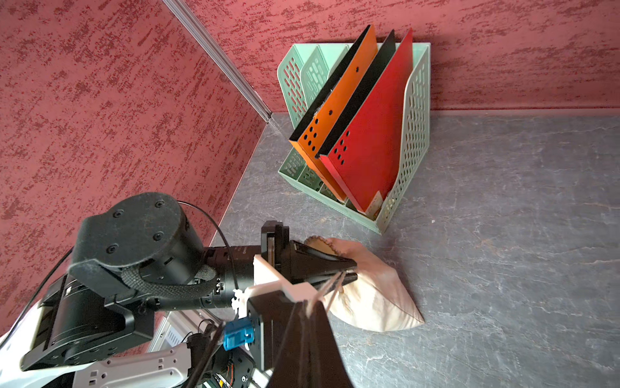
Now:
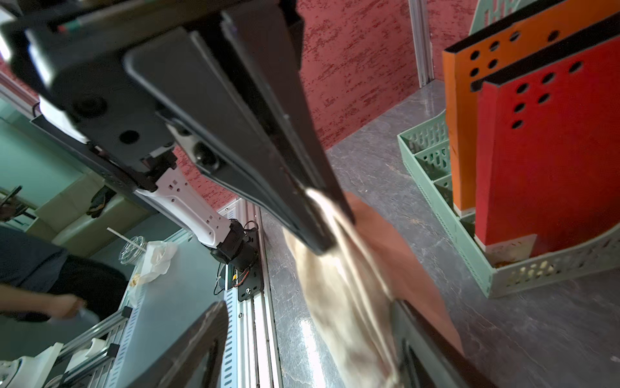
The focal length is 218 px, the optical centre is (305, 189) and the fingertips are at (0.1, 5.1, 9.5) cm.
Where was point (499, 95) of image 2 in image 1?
[329, 158]
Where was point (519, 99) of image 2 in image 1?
[337, 154]
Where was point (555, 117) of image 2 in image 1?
[353, 150]
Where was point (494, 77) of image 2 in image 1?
[322, 149]
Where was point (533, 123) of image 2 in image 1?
[347, 157]
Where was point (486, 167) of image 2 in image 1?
[342, 183]
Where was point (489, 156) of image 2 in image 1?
[339, 177]
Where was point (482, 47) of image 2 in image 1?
[306, 132]
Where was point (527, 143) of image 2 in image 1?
[350, 164]
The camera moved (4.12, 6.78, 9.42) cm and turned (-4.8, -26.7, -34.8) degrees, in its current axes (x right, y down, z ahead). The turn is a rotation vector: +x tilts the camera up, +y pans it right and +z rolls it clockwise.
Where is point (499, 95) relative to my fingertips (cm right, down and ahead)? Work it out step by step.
In image 1: (329, 158)
Lens distortion: small
Without the rotation = (329, 158) rotated by (4.8, 26.7, 34.8) degrees = (465, 190)
Disparity in y = 190 - 95 = 95 px
Pixels from centre = 190 - 189 = 1 px
Depth = (focal length * move down - pixels from centre * move ahead) / disparity = (218 * 6.78 - 1 * 9.42) / 95 = (1478.04 - 9.42) / 95 = 1468.62 / 95 = 15.5 cm
Right of the camera ~ 13.9 cm
Down from the camera ~ -6.2 cm
From the fingertips = (right, down, depth) - fingertips = (13.9, -6.2, 15.5) - (0.1, 5.1, 9.5) = (13.8, -11.3, 6.0) cm
If I closed now, would that point be between the fingertips? no
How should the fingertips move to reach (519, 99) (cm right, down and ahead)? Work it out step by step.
In image 1: (337, 154)
Lens distortion: small
Without the rotation = (337, 154) rotated by (4.8, 26.7, 34.8) degrees = (478, 192)
Disparity in y = 192 - 99 = 93 px
Pixels from centre = 192 - 189 = 3 px
Depth = (focal length * move down - pixels from centre * move ahead) / disparity = (218 * 6.78 - 3 * 9.42) / 93 = (1478.04 - 28.26) / 93 = 1449.78 / 93 = 15.6 cm
Right of the camera ~ 15.4 cm
Down from the camera ~ -6.0 cm
From the fingertips = (right, down, depth) - fingertips = (15.4, -6.0, 15.6) - (0.1, 5.1, 9.5) = (15.3, -11.1, 6.1) cm
If I closed now, would that point be between the fingertips? no
